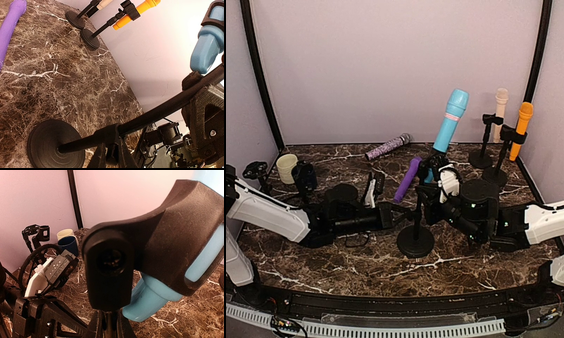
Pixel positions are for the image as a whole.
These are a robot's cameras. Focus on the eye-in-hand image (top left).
<question>Quick one: depth of the rod at (157, 110)?</question>
<answer>0.092 m</answer>
<question>Does the spot at pixel (61, 31) fall at a range of less than 0.27 m from the camera? Reply YES or NO.</question>
<answer>NO</answer>
<question>what is distance of the spot at pixel (134, 40) to the camera</question>
<answer>0.628 m</answer>
<question>From the camera's point of view, is the spot at pixel (194, 136) more than 0.061 m away? Reply YES or NO.</question>
<answer>YES</answer>
<question>Can you estimate how far the rod at (157, 110) is from the spot at pixel (194, 136)?</question>
<answer>0.053 m</answer>
<question>So is the spot at pixel (149, 100) further from the camera than 1 m, would you say? Reply YES or NO.</question>
<answer>NO</answer>
<question>Is the spot at pixel (152, 84) less than 2 m out from the lens? Reply YES or NO.</question>
<answer>YES</answer>
<question>Would you say the spot at pixel (144, 7) sits under 0.18 m away from the camera? Reply YES or NO.</question>
<answer>NO</answer>
